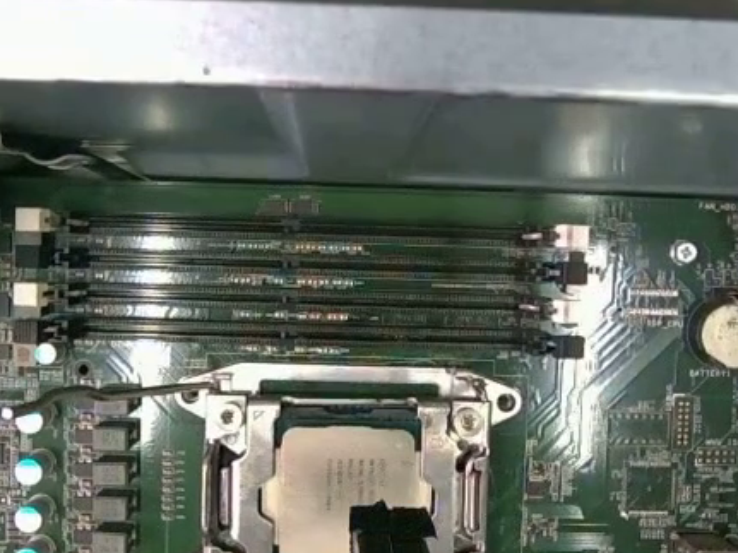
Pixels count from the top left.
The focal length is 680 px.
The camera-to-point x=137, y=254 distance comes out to 0.199 m.
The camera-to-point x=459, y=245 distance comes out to 0.203 m.
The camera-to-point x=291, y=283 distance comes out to 0.202 m.
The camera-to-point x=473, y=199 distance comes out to 0.202 m.
